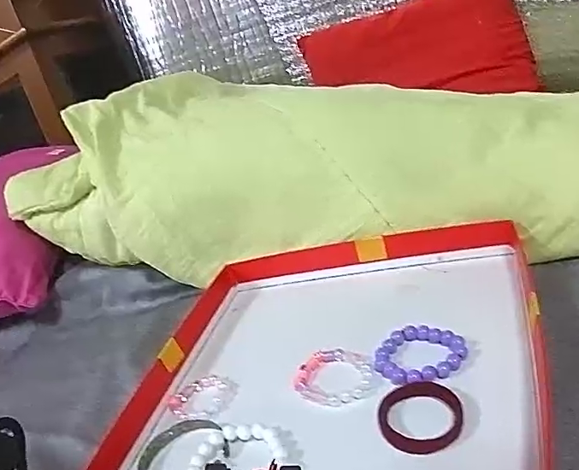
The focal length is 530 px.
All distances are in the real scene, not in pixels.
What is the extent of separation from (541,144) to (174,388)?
1.158 ft

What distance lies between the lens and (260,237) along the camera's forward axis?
0.487 m

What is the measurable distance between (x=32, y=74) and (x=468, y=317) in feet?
3.069

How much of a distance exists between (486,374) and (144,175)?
1.230ft

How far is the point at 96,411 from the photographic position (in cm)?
38.5

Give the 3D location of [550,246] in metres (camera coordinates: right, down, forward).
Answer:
(0.206, 0.001, 0.382)

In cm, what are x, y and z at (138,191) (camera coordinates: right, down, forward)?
(-14.8, -4.6, 51.1)

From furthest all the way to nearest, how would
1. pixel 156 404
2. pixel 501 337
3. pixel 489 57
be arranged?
pixel 489 57
pixel 156 404
pixel 501 337

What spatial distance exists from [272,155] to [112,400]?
9.99 inches

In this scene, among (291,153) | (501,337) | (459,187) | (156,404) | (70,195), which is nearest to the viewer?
(501,337)

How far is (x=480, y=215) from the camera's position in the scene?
0.410 metres

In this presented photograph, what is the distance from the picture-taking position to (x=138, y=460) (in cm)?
31.2

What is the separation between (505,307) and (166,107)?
0.460m

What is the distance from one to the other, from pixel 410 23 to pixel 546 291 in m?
0.668

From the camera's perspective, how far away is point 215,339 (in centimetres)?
42.6

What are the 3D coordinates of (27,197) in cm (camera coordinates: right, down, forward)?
(-31.6, -5.7, 58.9)

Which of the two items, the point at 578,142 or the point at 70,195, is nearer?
the point at 578,142

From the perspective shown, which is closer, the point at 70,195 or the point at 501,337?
the point at 501,337

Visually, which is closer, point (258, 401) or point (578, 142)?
point (258, 401)

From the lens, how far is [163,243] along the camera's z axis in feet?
1.658

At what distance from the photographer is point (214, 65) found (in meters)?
1.065

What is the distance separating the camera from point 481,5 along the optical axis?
0.822 metres

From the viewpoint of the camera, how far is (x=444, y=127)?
1.437ft
